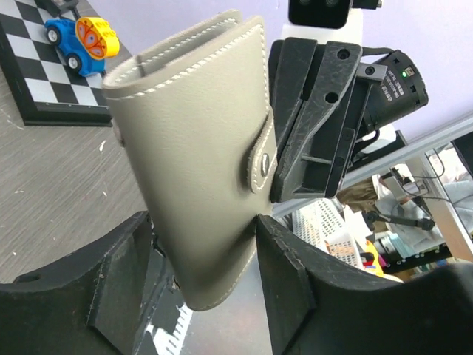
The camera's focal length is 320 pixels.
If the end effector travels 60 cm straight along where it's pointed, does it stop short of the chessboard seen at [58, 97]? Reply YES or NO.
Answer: NO
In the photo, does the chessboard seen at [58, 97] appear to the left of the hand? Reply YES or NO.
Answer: YES
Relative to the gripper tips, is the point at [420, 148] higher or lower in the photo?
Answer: higher
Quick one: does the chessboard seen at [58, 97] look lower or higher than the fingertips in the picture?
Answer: higher
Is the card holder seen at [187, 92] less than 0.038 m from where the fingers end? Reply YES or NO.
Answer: NO
